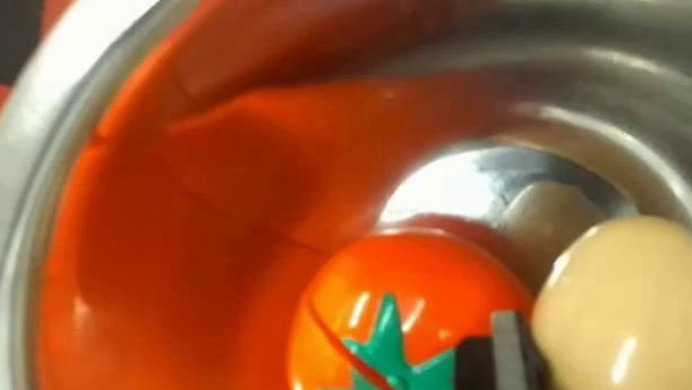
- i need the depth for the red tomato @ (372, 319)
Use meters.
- Maybe 0.175m.
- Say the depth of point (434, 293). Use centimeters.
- Estimated at 17.5cm.
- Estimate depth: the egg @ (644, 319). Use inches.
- Maybe 5.4in.
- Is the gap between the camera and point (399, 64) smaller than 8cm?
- no
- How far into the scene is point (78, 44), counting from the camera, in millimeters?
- 149mm.
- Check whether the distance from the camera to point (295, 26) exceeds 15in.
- no
